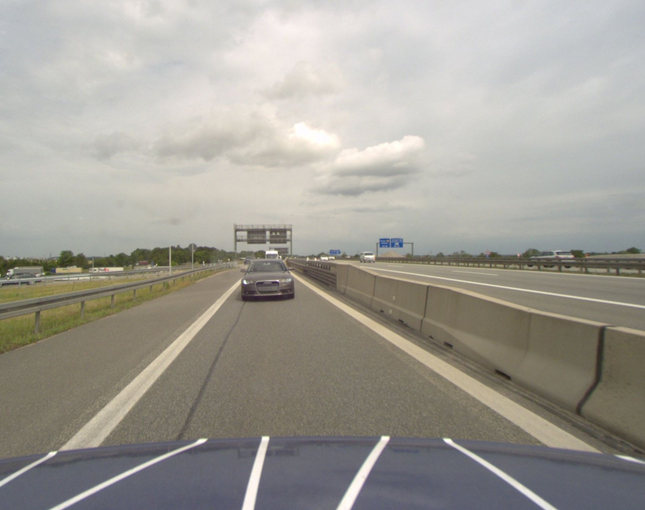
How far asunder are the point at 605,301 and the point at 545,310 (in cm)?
295

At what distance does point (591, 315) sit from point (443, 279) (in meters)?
12.3

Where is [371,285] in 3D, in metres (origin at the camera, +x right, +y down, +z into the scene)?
(1.32, 0.92, 10.86)

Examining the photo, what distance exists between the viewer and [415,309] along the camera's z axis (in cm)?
745

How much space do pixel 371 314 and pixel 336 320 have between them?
1.26 metres

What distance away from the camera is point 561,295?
45.7 ft

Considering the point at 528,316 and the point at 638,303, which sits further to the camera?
the point at 638,303

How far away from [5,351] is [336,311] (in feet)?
26.0

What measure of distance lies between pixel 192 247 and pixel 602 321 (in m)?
26.4

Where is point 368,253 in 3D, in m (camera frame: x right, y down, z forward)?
(8.03, -0.23, 70.22)

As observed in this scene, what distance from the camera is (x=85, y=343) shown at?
6599mm

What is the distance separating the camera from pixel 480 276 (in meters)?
24.0

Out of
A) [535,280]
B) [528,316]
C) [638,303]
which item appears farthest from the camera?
[535,280]

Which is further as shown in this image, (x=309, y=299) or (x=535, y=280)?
(x=535, y=280)

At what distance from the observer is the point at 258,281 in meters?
11.8

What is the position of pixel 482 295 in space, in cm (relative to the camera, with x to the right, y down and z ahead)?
(561, 149, 1408)

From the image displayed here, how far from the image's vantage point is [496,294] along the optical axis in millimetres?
14202

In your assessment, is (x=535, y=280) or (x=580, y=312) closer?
(x=580, y=312)

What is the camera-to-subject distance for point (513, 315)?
9.77m

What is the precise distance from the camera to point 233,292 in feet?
52.9

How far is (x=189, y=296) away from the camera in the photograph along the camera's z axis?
15.3 metres

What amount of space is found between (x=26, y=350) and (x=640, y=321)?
13.0 m

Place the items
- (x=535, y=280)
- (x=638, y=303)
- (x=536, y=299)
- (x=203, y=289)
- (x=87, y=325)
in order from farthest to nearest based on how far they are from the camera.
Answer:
(x=535, y=280)
(x=203, y=289)
(x=536, y=299)
(x=638, y=303)
(x=87, y=325)
